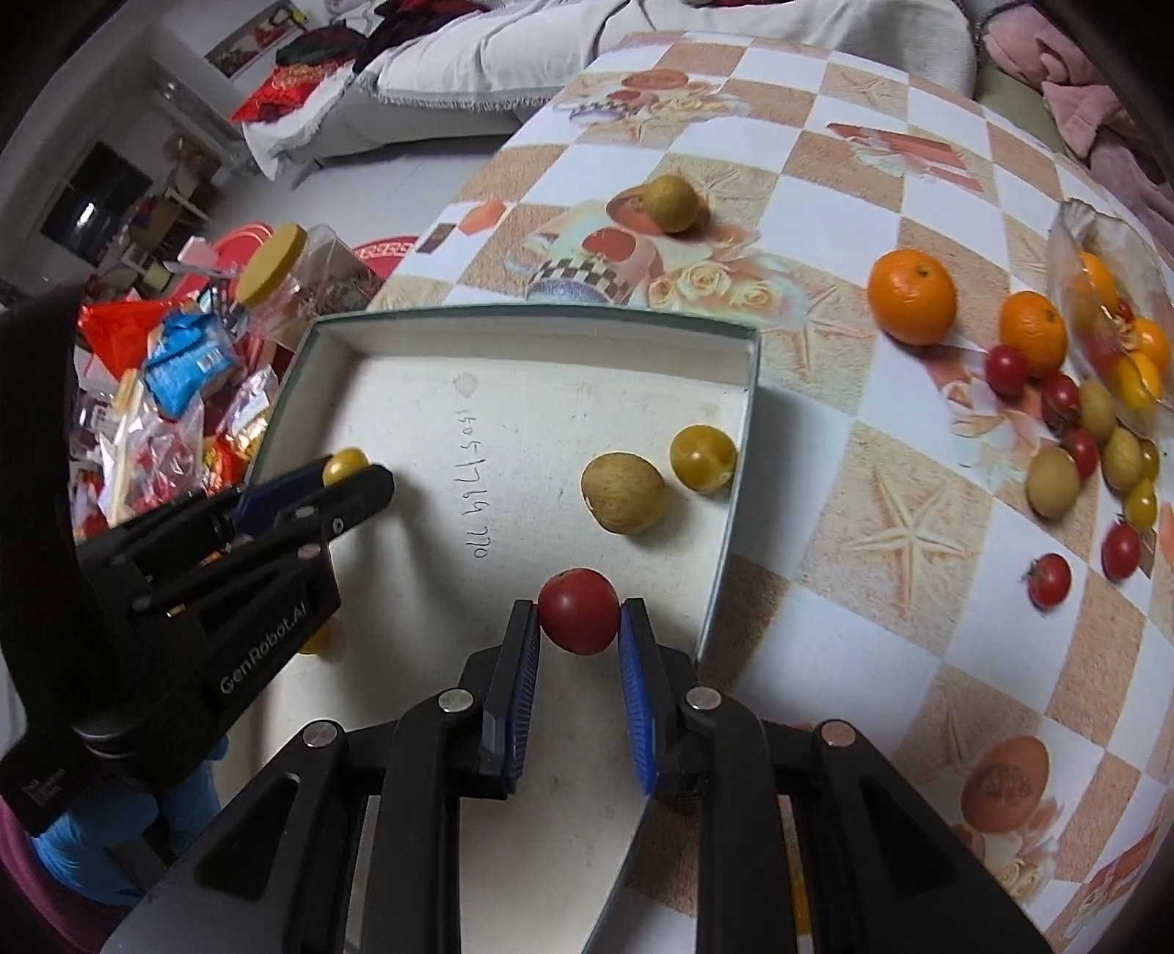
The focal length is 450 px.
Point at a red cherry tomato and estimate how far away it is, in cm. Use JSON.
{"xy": [578, 610], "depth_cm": 11.4}
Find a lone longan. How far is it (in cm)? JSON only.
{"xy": [672, 205], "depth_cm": 16.3}
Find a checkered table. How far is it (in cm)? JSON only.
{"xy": [918, 588], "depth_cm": 11.9}
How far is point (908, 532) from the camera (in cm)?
12.5
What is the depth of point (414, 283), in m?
0.226
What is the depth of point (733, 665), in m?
0.135
